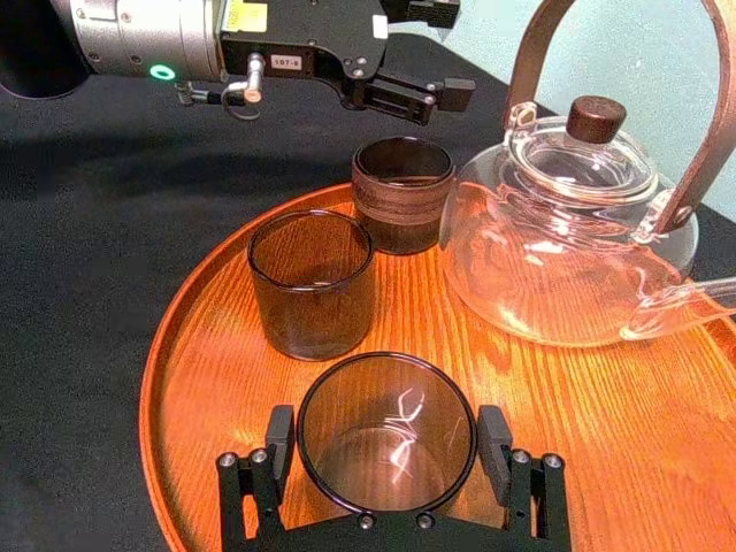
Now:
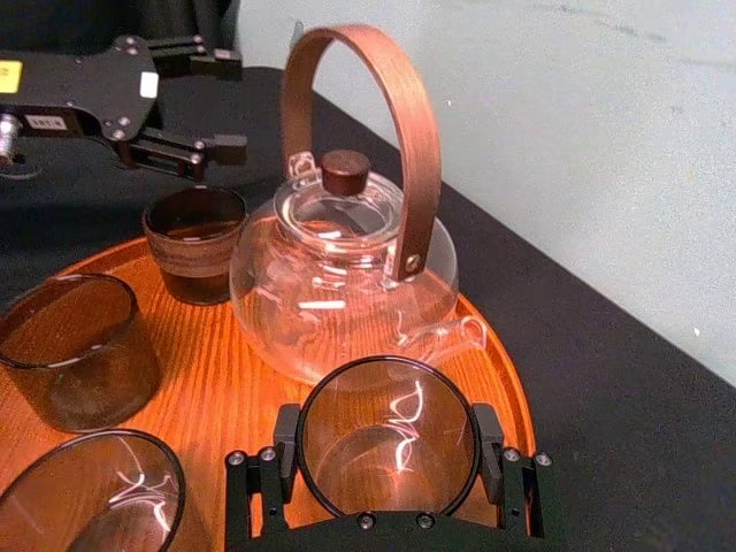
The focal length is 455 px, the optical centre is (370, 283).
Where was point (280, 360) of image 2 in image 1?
[493, 310]
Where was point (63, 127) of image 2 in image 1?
[299, 67]
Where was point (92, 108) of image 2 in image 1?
[332, 48]
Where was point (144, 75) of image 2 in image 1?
[375, 17]
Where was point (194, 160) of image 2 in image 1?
[428, 101]
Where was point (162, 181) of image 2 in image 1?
[332, 136]
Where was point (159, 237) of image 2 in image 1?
[372, 181]
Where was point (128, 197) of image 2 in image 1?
[303, 150]
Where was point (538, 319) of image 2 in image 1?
out of view
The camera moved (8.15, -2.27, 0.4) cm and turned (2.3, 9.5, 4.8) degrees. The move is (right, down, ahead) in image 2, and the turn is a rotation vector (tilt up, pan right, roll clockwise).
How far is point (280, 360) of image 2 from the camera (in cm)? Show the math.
In image 1: (493, 310)
Lens distortion: small
Corrected for the turn = (493, 310) rotated by (-2.3, -9.5, -4.8) degrees = (418, 320)
Parallax in x = 418 - 280 = 138 px
Pixels from centre = 418 - 370 = 48 px
Depth = (focal length * move right - pixels from centre * move ahead) / parallax = (455 * 8.15 - 48 * 0.4) / 138 = (3708.25 - 19.2) / 138 = 3689.05 / 138 = 26.7 cm
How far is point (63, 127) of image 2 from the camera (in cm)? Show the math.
In image 1: (299, 67)
Lens distortion: small
Corrected for the turn = (299, 67) rotated by (-2.3, -9.5, -4.8) degrees = (203, 90)
Parallax in x = 203 - 63 = 140 px
Pixels from centre = 203 - 370 = -167 px
Depth = (focal length * move right - pixels from centre * move ahead) / parallax = (455 * 8.15 - (-167) * 0.4) / 140 = (3708.25 - (-66.8)) / 140 = 3775.05 / 140 = 27.0 cm
